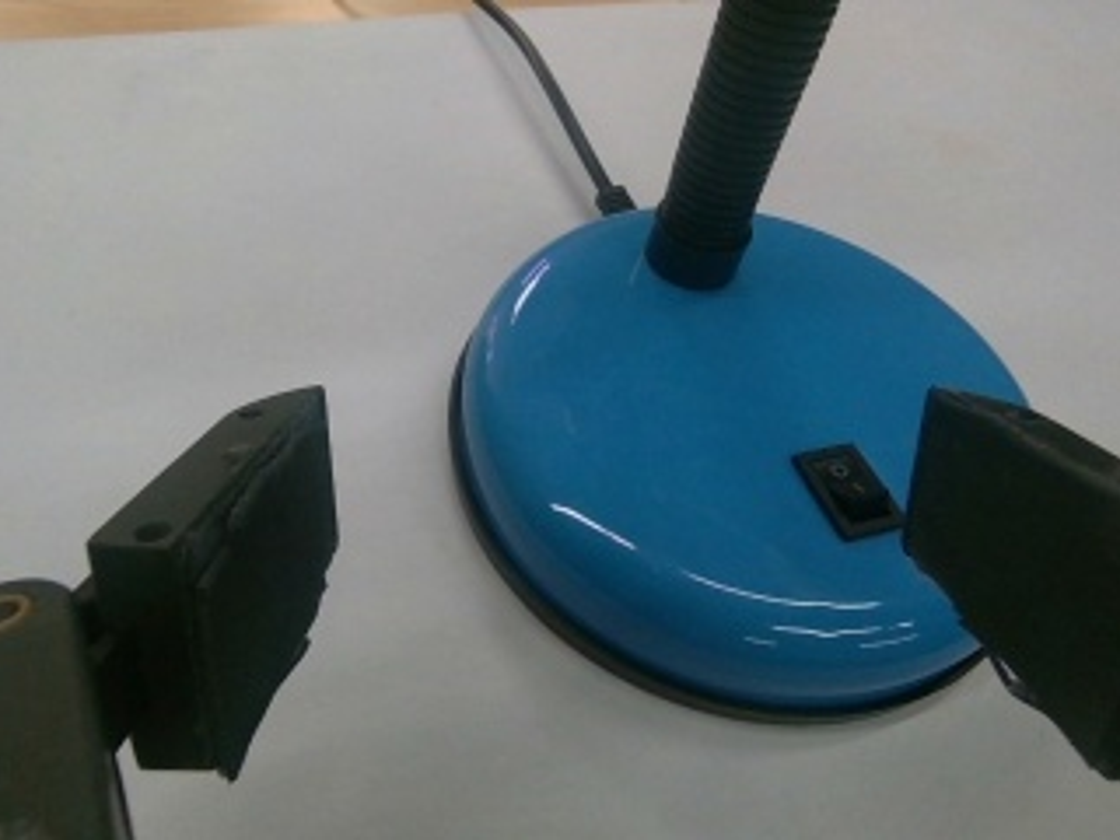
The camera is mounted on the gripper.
What's the span of the black rocker switch @ [848, 491] along its longest direction? In m, please. close to 0.020 m
What is the depth value of the black rocker switch @ [848, 491]? In m, please. Roughly 0.153 m.
